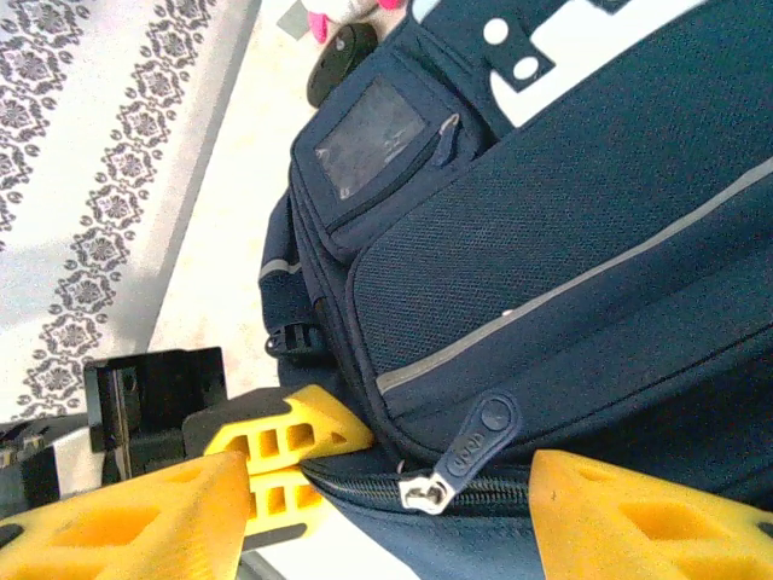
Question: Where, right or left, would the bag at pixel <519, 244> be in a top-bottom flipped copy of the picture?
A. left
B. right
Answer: B.

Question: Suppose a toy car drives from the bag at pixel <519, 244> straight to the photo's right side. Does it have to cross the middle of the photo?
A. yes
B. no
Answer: B.

